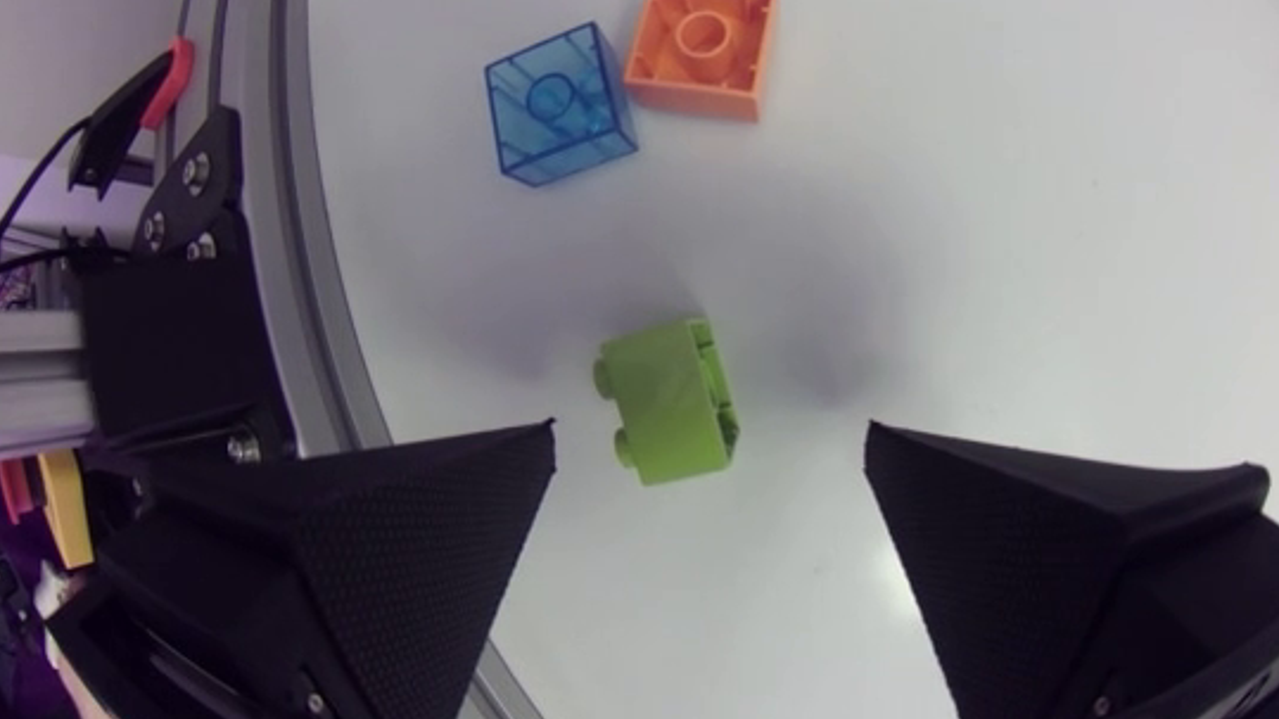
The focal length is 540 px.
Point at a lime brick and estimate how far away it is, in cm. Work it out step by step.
Pixel: (670, 399)
Opposite edges: (644, 327), (690, 475)
Size in the image = √((690 − 644)² + (475 − 327)²) = 155 px
True size ≈ 3.2 cm
Distance = focal length × true size ÷ size in the image = 540 × 3.2 ÷ 155 = 11.1 cm
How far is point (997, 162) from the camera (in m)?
0.129
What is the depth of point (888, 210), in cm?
13.3
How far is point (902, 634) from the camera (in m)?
0.129
